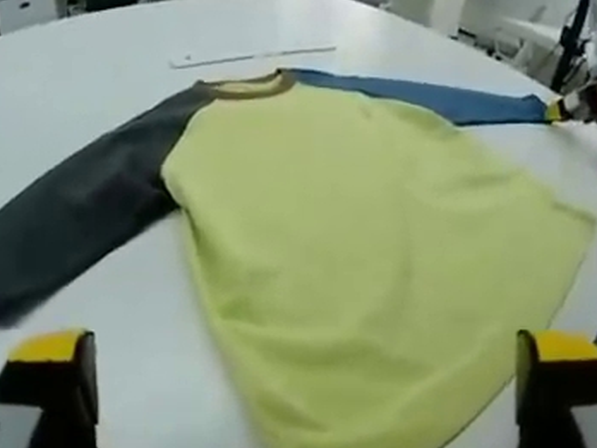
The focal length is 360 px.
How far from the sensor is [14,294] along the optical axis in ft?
0.606

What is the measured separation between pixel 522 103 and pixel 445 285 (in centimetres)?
47.0

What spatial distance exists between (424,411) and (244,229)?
0.557ft

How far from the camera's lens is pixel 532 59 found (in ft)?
6.414

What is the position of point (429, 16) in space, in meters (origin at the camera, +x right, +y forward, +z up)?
(1.613, 3.680, 2.490)

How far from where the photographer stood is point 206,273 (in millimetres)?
229

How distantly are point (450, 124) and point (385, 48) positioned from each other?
34.9 cm

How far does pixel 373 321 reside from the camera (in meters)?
0.216

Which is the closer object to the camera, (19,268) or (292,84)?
(19,268)

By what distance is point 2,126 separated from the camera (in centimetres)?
33.7

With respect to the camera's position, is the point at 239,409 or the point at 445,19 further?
the point at 445,19

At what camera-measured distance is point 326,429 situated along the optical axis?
6.47 inches

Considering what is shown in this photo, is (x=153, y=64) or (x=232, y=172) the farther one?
(x=153, y=64)

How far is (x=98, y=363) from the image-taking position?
0.571 feet

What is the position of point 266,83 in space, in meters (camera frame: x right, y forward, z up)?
(-0.042, 0.445, 0.182)

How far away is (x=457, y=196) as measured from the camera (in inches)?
12.39

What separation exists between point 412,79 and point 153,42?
0.474 metres

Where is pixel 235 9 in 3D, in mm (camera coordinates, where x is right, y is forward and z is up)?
(-166, 815, 553)

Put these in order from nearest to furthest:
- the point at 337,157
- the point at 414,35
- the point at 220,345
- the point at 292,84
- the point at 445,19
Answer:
the point at 220,345, the point at 337,157, the point at 292,84, the point at 414,35, the point at 445,19

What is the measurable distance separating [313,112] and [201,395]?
0.320 metres

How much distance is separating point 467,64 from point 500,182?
0.459m

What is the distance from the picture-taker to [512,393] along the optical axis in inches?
7.03

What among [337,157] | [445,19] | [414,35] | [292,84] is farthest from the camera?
[445,19]
